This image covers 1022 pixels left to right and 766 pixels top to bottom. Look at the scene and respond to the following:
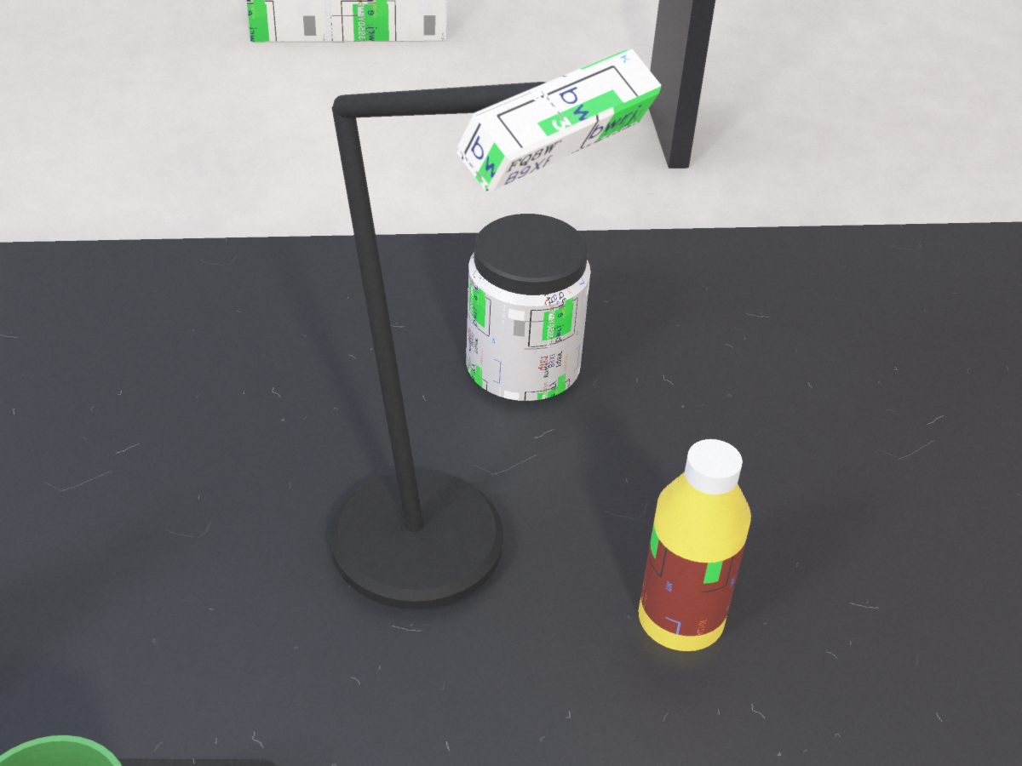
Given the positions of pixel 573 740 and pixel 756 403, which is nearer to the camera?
pixel 573 740

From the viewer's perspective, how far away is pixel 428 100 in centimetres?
61.4

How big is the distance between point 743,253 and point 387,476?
0.400m

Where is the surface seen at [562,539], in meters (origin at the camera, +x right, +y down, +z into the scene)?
(0.034, 0.103, 0.863)

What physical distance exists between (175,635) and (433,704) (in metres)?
0.164

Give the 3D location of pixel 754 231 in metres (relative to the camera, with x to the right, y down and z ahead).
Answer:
(0.209, -0.131, 1.131)

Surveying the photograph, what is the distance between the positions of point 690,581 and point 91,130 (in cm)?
188.2

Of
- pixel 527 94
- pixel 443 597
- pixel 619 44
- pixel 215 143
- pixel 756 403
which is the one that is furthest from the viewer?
pixel 619 44

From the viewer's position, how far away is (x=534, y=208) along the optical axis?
7.293 feet

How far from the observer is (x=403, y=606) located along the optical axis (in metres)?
0.808

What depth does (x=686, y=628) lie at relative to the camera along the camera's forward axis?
0.786 metres

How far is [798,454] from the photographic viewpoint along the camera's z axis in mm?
931

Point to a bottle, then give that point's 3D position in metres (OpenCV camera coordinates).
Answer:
(696, 550), at (0.104, 0.094, 0.739)

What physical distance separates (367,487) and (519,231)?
0.209 m

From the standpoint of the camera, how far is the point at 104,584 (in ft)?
2.687

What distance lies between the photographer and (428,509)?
0.853 metres

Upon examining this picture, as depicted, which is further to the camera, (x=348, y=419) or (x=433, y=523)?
(x=348, y=419)

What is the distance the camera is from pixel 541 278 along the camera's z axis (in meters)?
0.883
